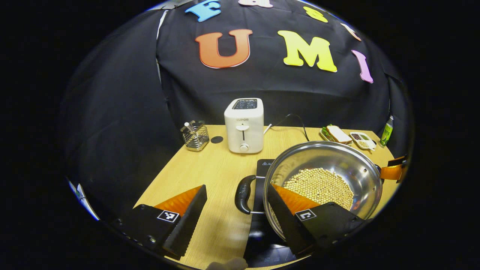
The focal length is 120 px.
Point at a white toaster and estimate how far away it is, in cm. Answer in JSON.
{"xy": [244, 111], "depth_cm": 34.4}
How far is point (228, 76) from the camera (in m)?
0.550
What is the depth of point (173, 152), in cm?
70.8
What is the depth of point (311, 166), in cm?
23.9
